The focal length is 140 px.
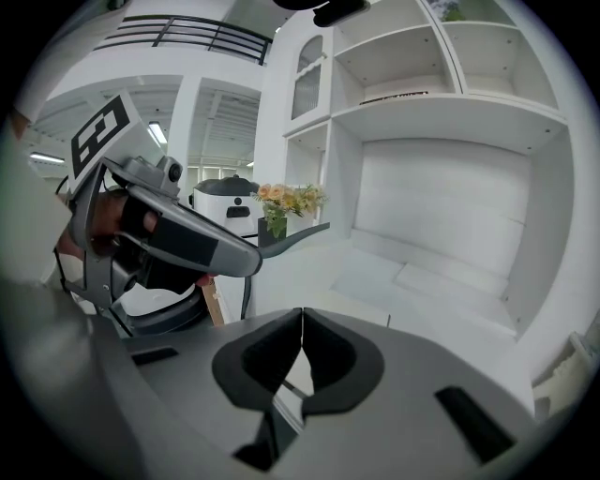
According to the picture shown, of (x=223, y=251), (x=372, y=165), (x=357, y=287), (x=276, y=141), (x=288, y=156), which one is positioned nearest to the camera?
(x=223, y=251)

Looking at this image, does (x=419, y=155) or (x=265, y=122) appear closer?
(x=419, y=155)

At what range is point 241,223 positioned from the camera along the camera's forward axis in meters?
1.010

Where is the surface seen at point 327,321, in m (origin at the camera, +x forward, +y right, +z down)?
(0.085, 0.017, 0.055)

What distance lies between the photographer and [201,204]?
2.804ft

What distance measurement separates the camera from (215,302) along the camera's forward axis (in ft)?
2.357

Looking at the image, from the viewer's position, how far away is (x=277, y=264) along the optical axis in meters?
0.433

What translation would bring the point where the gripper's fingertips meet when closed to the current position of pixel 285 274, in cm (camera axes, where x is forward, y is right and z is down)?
(27.9, -4.0, 4.7)

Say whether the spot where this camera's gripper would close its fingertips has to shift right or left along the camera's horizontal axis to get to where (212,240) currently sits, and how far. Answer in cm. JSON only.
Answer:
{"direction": "left", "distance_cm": 4.7}

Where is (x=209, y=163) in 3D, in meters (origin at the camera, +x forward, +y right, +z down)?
(4.426, -3.536, -2.875)

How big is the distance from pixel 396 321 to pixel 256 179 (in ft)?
5.925

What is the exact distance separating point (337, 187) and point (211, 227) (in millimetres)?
527

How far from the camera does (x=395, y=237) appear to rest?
532 millimetres

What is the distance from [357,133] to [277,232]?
1.766 feet

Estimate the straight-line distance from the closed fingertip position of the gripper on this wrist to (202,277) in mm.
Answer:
85

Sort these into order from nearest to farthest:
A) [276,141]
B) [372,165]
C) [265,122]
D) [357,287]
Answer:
[357,287], [372,165], [276,141], [265,122]

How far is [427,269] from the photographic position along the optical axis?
42.2 centimetres

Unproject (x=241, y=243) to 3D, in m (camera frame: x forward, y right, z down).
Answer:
(0.089, -0.041, 0.003)

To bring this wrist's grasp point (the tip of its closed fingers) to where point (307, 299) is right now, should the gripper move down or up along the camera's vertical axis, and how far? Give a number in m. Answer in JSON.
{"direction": "down", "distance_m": 0.081}

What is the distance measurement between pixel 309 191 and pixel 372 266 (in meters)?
0.340

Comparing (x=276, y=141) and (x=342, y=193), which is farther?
(x=276, y=141)

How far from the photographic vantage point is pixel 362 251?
0.625 meters

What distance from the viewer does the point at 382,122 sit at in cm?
36.6

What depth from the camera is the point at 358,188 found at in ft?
2.063

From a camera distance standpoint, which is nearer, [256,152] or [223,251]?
[223,251]

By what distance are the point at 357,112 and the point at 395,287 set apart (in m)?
0.554

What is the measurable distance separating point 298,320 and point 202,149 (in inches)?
225.49
